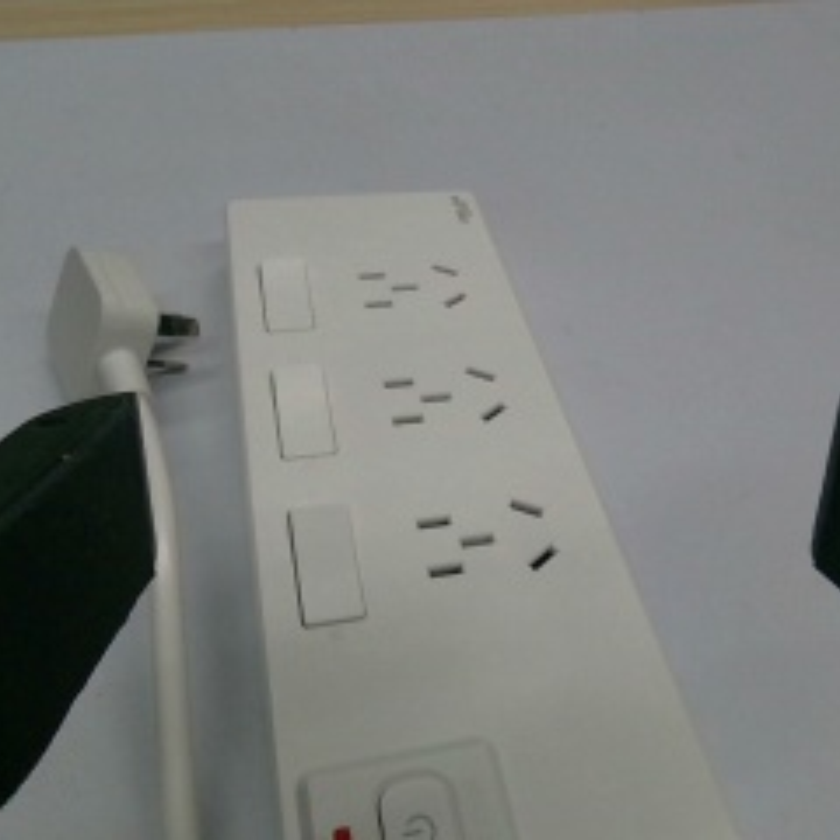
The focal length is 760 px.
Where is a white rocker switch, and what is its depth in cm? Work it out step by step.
Pixel: (323, 544)
Opposite edges: (294, 569), (353, 560)
Size in pixels = sqrt((353 - 294)^2 + (569 - 560)^2) = 60 px
Physical size: about 1.3 cm
Distance = focal length * physical size / size in pixels = 760 * 1.3 / 60 = 16.5 cm
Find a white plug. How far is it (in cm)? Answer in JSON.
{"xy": [106, 323], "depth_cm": 19.9}
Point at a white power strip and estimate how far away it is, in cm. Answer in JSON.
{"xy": [481, 722], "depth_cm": 15.2}
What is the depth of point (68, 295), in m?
0.21
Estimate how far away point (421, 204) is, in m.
0.26
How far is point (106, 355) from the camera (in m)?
0.20
